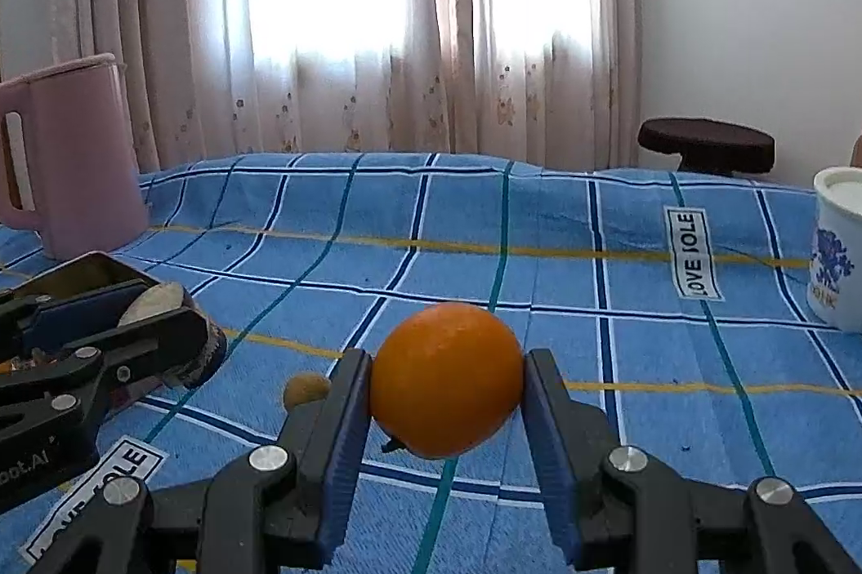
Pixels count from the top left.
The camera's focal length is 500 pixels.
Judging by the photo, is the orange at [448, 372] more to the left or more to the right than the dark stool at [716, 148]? left
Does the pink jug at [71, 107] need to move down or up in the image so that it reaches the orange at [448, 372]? down
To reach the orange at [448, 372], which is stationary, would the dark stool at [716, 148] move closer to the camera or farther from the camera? closer
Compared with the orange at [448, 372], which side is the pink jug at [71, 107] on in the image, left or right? left
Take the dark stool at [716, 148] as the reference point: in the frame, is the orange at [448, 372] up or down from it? down
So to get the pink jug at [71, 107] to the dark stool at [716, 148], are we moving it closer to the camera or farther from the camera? farther
